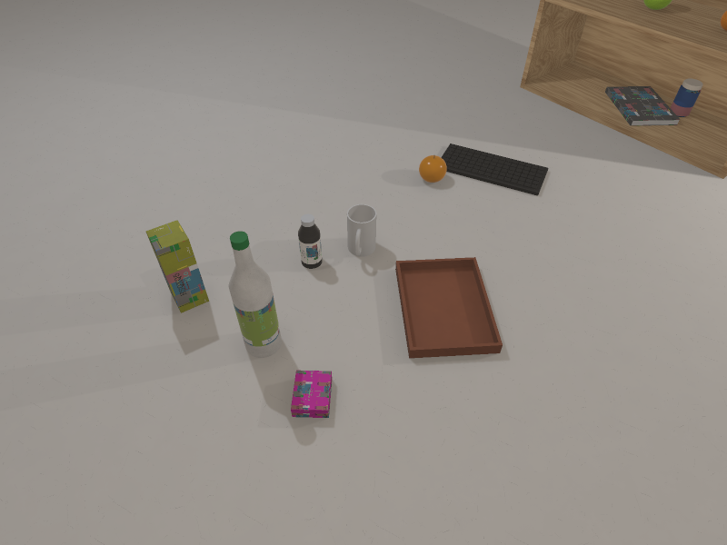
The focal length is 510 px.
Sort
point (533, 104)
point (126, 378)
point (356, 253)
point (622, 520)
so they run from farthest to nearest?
point (533, 104) → point (356, 253) → point (126, 378) → point (622, 520)

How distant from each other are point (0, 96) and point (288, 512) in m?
1.816

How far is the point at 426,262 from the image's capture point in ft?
3.970

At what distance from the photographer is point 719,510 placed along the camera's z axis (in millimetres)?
850

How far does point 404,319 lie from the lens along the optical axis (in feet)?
3.594

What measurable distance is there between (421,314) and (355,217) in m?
0.296

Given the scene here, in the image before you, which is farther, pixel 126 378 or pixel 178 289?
pixel 178 289

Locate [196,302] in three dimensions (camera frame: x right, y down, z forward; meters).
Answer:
(-0.371, 0.068, 1.143)

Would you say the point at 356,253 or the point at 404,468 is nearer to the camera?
the point at 404,468

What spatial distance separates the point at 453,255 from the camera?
1.264 metres

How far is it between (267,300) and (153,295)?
374 mm

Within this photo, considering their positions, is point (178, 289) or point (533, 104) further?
point (533, 104)

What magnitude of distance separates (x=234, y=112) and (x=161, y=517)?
1.308 m

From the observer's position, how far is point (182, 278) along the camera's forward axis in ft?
3.532

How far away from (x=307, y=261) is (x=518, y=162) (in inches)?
28.42

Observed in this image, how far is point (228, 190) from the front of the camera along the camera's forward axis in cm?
144.3

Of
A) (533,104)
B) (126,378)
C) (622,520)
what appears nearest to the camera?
(622,520)

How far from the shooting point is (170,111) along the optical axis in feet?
5.723

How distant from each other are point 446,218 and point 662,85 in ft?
3.417

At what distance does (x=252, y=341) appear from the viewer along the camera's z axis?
1016 mm

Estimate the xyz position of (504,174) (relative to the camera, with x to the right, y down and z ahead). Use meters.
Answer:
(0.403, -0.279, 1.467)

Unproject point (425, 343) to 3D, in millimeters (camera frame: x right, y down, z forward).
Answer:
(130, 149, 1078)

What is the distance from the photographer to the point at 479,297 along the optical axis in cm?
116.6
